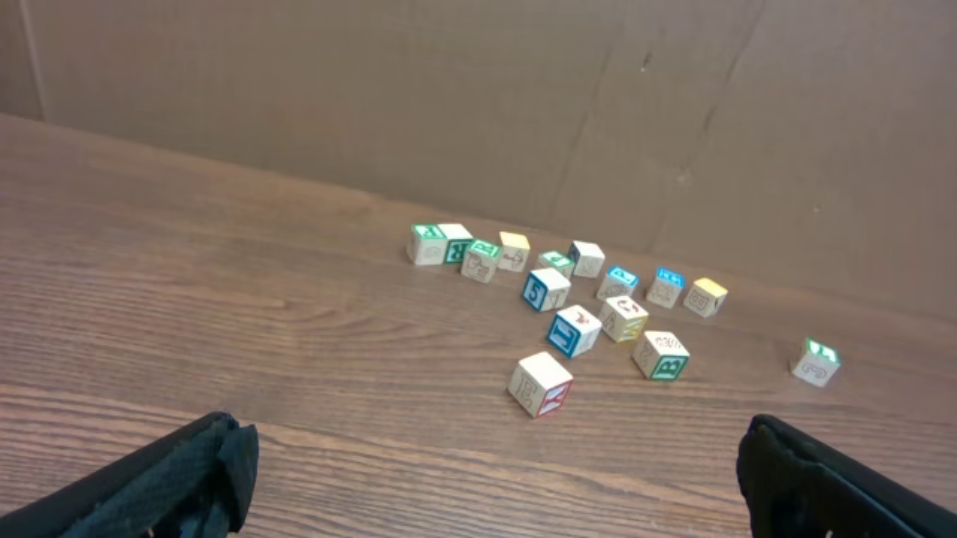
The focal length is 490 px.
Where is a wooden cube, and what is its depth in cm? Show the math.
Pixel: (576, 326)
Edge pixels: (558, 349), (589, 312)
Size in pixels = sqrt((589 - 558)^2 + (349 - 312)^2) = 48 px
True size: about 4.1 cm
Depth = focal length * true size / size in pixels = 490 * 4.1 / 48 = 41.9 cm
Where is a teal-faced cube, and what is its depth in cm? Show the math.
Pixel: (483, 253)
Edge pixels: (475, 278), (486, 242)
Size in pixels = sqrt((486 - 475)^2 + (278 - 242)^2) = 38 px
True size: about 3.7 cm
Depth = focal length * true size / size in pixels = 490 * 3.7 / 38 = 47.7 cm
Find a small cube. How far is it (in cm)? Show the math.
Pixel: (540, 386)
Edge pixels: (518, 363), (560, 404)
Size in pixels = sqrt((560 - 518)^2 + (404 - 363)^2) = 59 px
True size: about 4.2 cm
Depth = focal length * true size / size in pixels = 490 * 4.2 / 59 = 34.9 cm
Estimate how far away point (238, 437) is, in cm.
9.4
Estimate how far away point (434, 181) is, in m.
0.62
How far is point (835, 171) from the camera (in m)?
0.61
